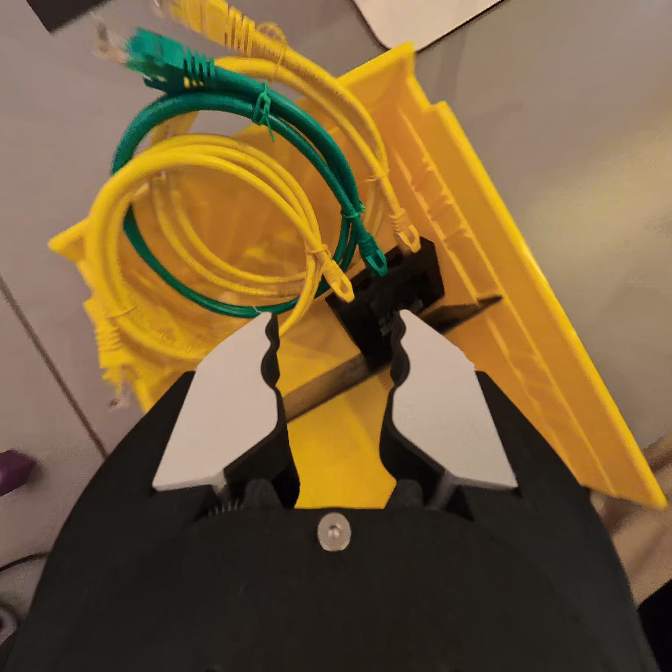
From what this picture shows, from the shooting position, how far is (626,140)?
0.252 meters

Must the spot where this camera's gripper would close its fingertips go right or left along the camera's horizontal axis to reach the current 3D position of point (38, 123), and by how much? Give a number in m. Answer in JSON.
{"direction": "left", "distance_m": 0.256}

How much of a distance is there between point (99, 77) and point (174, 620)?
37.8 cm

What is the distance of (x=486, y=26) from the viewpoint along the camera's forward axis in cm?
24.9

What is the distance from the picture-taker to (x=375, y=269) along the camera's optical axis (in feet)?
0.590

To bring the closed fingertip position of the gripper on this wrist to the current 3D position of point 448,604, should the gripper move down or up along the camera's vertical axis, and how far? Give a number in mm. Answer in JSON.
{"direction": "down", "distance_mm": 49}

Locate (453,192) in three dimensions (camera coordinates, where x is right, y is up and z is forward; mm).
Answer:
(70, 86, 169)

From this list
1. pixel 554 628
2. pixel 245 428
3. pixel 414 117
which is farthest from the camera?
pixel 414 117

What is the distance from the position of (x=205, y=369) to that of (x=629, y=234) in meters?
0.360

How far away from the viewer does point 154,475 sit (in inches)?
2.43

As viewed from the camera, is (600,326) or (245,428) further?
(600,326)

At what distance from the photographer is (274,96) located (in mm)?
119

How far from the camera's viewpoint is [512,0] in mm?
249

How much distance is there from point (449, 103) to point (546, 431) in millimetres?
282

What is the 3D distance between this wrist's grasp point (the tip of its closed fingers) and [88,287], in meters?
0.239

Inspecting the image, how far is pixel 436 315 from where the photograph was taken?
21.6 centimetres

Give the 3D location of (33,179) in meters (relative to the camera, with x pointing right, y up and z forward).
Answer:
(-0.261, 0.135, 0.243)

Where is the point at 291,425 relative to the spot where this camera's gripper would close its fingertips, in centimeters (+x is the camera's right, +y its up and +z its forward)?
(-3.9, -8.9, 10.3)

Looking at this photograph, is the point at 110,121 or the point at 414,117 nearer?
the point at 414,117

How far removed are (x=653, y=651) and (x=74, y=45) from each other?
705 millimetres

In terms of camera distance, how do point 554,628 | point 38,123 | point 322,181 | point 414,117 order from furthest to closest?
point 38,123
point 322,181
point 414,117
point 554,628

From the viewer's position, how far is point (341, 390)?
177 mm

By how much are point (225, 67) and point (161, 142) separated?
4.0cm

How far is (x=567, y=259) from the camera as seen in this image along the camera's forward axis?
9.94 inches

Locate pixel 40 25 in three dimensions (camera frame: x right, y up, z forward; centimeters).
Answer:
(-25.3, 26.6, 24.1)

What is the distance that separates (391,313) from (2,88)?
0.382 meters

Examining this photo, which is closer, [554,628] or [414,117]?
[554,628]
